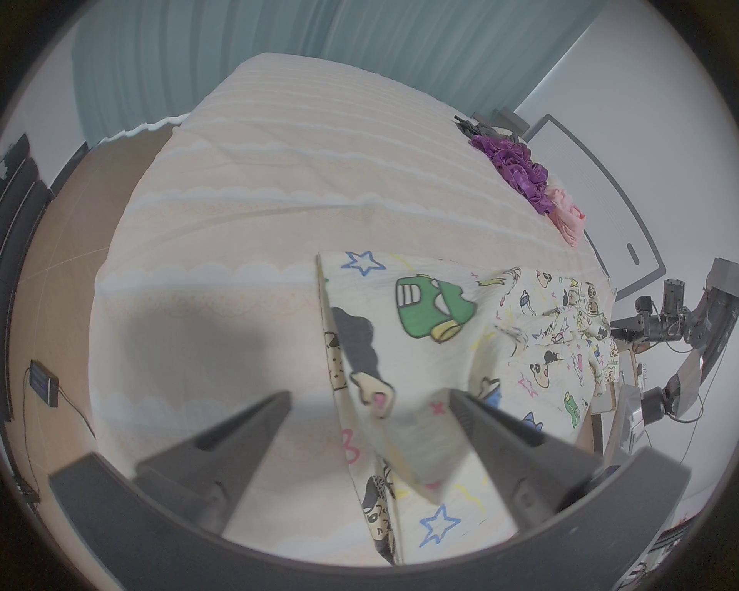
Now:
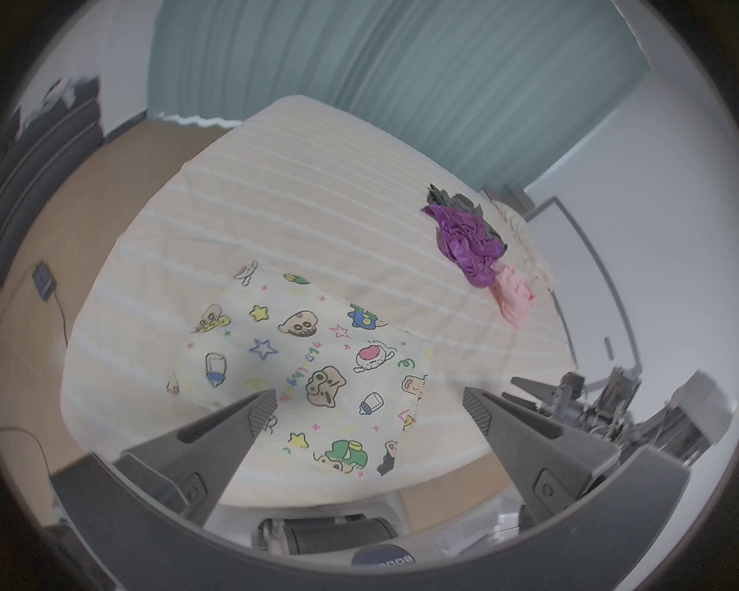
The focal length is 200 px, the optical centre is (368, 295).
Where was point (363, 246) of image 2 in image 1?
[471, 186]
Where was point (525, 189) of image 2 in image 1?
[515, 111]
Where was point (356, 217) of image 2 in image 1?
[441, 154]
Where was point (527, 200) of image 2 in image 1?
[520, 121]
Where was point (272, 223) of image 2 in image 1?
[380, 167]
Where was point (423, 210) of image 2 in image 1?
[470, 143]
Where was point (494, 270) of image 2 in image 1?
[548, 195]
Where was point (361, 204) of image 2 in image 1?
[431, 139]
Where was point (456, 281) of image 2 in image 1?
[532, 212]
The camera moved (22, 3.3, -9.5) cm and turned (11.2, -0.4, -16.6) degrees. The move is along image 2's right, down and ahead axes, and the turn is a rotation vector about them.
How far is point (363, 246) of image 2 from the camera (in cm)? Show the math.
In image 1: (471, 186)
Lens distortion: too large to triangulate
Depth by eye ≈ 40.1 cm
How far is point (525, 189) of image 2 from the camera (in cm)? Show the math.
In image 1: (515, 111)
Lens distortion: too large to triangulate
Depth by eye ≈ 147.0 cm
